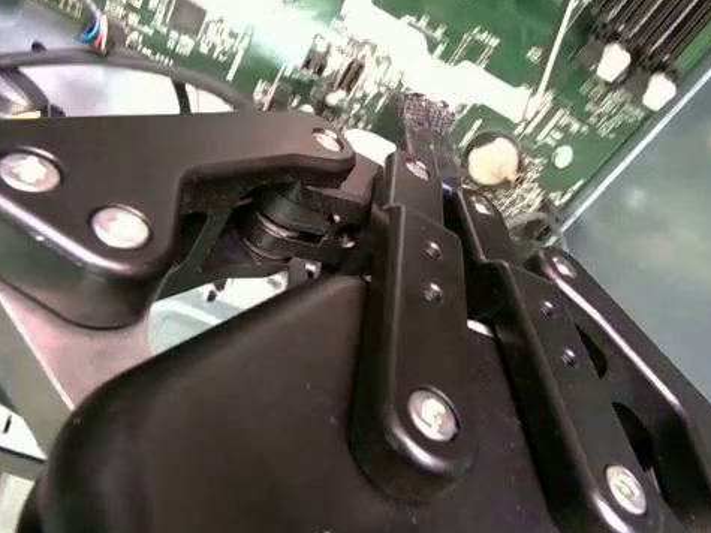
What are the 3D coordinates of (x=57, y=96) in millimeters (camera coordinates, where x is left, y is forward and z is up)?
(121, 238, 69)

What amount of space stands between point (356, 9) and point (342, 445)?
0.549 feet

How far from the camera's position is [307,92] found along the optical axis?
21.7 cm

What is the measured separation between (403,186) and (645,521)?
7.2 cm

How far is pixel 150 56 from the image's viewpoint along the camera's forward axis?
0.693 feet

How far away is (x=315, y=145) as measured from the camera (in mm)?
114

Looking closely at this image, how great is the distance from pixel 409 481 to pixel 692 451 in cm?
5.7

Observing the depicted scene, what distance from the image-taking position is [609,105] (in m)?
0.213

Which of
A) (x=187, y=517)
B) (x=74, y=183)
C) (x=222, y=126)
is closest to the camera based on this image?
(x=187, y=517)

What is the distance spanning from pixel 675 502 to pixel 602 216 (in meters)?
0.149

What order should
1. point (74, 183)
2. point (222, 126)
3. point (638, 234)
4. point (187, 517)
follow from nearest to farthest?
point (187, 517)
point (74, 183)
point (222, 126)
point (638, 234)

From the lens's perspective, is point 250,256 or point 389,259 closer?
point 389,259

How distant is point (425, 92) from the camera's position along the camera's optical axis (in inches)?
8.44

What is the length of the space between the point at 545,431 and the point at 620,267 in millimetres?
150

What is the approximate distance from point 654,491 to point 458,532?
29 mm

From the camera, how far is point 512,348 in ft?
0.311

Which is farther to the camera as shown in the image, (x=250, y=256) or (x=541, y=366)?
(x=250, y=256)

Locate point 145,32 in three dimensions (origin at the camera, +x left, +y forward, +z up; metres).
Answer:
(0.074, 0.206, 0.083)

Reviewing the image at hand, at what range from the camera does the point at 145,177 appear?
3.25 inches

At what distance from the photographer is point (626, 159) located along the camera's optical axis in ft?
0.722

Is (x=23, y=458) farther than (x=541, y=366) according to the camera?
Yes

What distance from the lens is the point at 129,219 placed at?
0.075m

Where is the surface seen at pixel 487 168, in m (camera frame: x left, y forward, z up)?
(-0.051, 0.227, 0.038)
